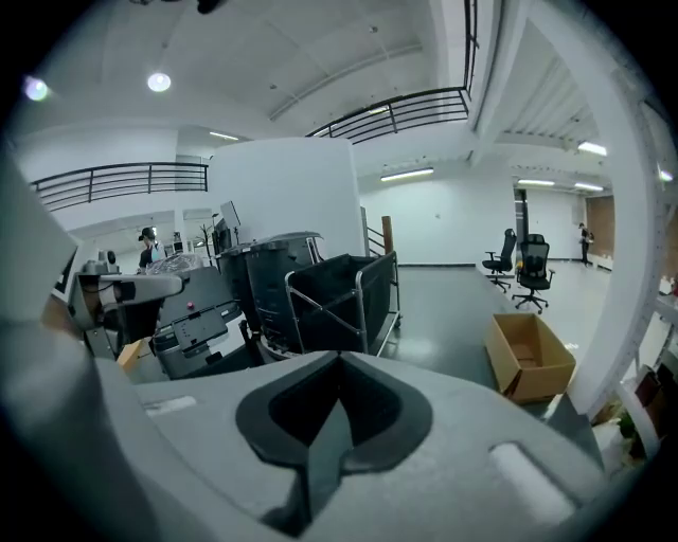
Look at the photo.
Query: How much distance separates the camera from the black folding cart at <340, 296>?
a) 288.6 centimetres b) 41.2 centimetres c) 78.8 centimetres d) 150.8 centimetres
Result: c
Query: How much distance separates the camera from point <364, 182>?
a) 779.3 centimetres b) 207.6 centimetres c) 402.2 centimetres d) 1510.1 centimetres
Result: c
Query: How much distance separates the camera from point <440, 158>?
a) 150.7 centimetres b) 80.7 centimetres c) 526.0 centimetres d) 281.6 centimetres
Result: d
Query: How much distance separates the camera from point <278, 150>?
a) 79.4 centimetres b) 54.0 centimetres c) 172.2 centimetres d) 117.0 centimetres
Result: c
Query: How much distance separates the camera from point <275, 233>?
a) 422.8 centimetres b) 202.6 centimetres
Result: b
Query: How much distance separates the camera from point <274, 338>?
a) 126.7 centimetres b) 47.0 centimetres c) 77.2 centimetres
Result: a
